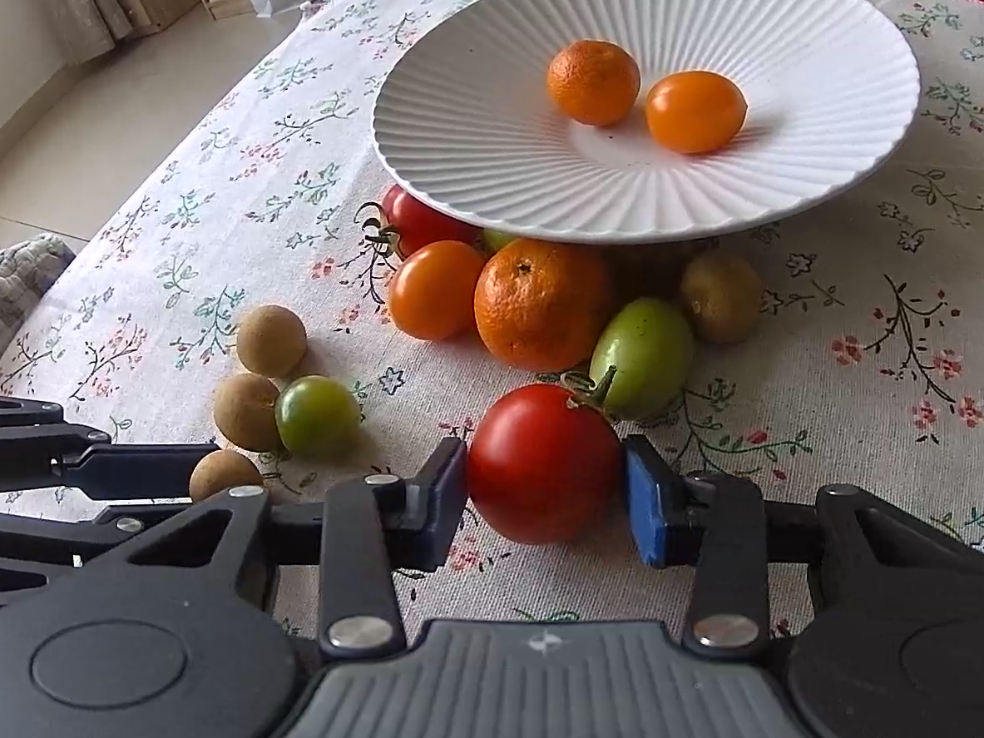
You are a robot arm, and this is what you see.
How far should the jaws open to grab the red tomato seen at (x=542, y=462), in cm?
About 3.3 centimeters.

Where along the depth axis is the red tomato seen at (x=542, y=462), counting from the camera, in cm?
About 12.1 centimeters.

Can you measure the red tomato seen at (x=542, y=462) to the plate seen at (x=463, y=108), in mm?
About 169 millimeters.

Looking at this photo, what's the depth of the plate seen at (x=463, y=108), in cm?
About 24.3 centimeters.

